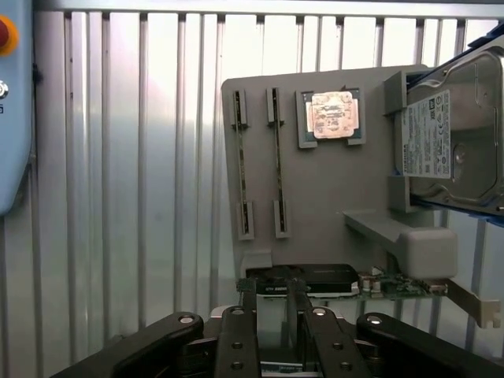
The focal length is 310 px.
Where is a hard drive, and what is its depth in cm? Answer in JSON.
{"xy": [452, 120], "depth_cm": 20.9}
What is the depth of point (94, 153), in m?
0.327
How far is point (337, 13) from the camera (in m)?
0.308
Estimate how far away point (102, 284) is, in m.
0.339
